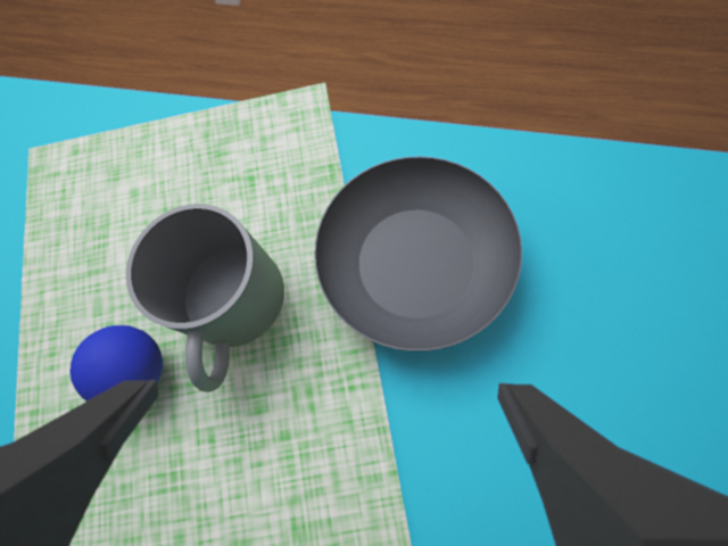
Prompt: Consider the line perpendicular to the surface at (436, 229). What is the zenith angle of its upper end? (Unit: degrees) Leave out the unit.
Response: 0

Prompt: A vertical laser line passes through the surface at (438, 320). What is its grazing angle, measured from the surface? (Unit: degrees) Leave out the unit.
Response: 60

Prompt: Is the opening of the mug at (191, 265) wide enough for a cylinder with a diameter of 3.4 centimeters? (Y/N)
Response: Y

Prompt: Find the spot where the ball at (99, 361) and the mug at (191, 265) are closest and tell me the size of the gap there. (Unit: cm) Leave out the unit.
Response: 1.8

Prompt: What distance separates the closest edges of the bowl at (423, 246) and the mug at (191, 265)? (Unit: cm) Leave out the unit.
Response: 3.1

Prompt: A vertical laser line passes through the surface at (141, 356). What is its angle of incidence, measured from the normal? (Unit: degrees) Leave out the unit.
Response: 61

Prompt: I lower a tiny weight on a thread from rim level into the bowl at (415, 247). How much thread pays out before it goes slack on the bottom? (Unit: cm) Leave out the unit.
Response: 3.2

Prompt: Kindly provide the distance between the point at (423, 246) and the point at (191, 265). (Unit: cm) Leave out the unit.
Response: 17.7

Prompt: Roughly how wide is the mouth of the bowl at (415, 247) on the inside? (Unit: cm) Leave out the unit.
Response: 13.7

